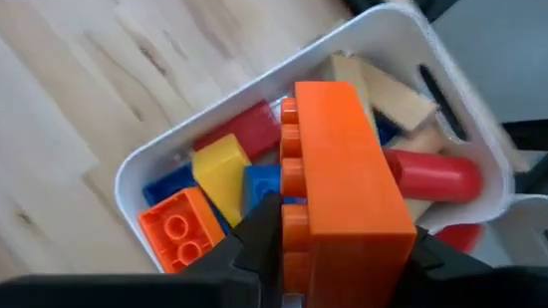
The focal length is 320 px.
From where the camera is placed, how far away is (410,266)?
0.07 meters

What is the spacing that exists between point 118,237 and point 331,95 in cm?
21.9

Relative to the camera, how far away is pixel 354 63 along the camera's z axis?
213 millimetres

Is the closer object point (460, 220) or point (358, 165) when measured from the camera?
point (358, 165)

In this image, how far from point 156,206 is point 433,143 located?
0.571 feet

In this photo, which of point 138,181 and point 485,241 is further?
point 485,241

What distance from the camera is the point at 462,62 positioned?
2.128ft

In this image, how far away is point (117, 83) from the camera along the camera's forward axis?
0.825 feet

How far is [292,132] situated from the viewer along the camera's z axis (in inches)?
3.96

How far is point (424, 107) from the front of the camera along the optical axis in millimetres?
202

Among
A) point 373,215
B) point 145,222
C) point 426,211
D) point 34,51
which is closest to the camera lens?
point 373,215

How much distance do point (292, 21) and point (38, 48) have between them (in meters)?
0.19

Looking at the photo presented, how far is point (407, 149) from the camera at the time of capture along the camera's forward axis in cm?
20.6

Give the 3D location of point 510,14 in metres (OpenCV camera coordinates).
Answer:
(0.494, -0.291, 0.644)

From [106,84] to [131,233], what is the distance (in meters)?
0.12

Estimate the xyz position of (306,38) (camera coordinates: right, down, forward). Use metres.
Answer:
(0.026, -0.092, 0.255)

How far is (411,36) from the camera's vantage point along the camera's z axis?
184mm

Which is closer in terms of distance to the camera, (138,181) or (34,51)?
(138,181)

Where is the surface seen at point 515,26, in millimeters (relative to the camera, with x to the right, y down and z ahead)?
(505, -266, 645)

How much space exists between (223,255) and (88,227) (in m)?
0.23

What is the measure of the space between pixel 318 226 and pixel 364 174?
0.02 meters

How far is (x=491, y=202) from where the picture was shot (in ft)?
0.60

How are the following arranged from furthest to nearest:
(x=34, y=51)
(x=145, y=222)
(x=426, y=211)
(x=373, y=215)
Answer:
1. (x=34, y=51)
2. (x=426, y=211)
3. (x=145, y=222)
4. (x=373, y=215)
